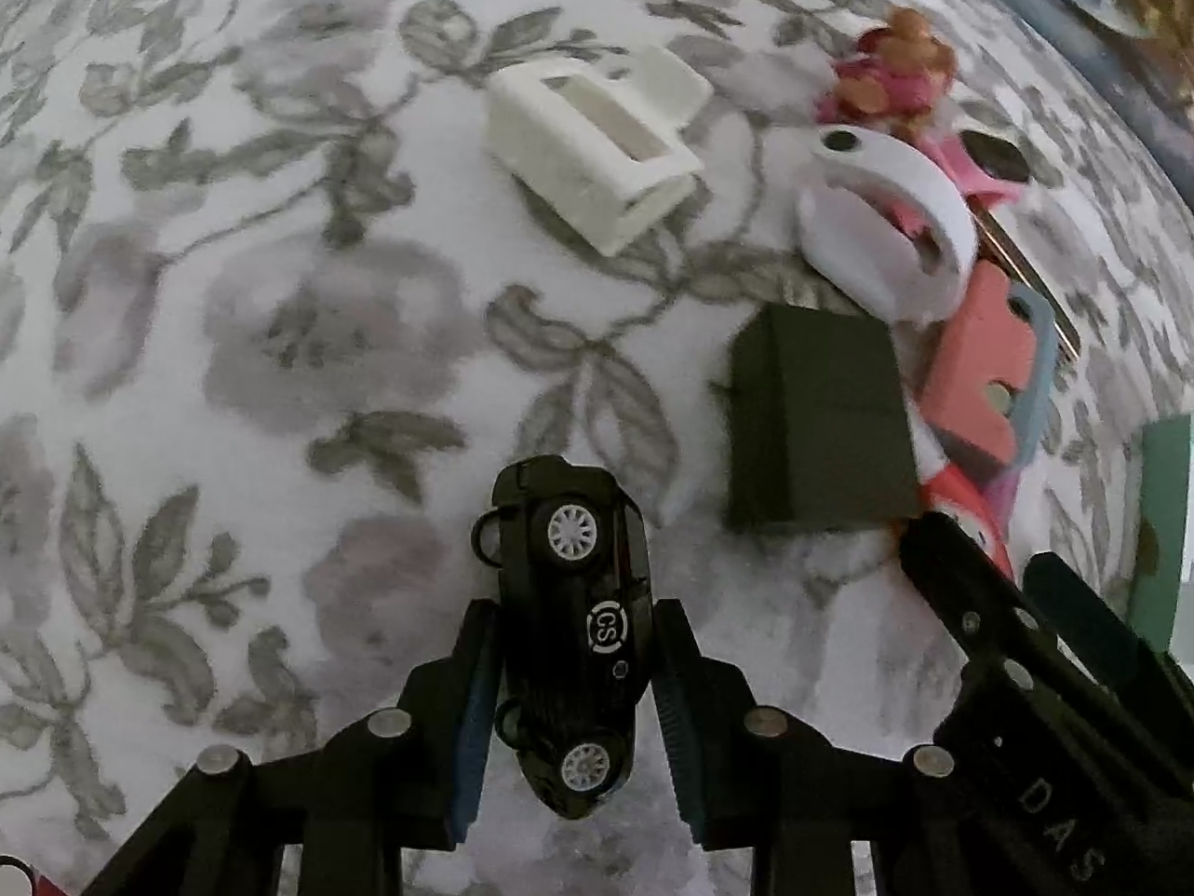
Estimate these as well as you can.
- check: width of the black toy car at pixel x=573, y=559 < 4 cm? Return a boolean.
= True
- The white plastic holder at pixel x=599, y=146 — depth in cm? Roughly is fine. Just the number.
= 12
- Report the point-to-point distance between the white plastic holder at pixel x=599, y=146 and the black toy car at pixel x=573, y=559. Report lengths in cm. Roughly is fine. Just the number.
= 9
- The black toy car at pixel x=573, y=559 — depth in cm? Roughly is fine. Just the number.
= 10
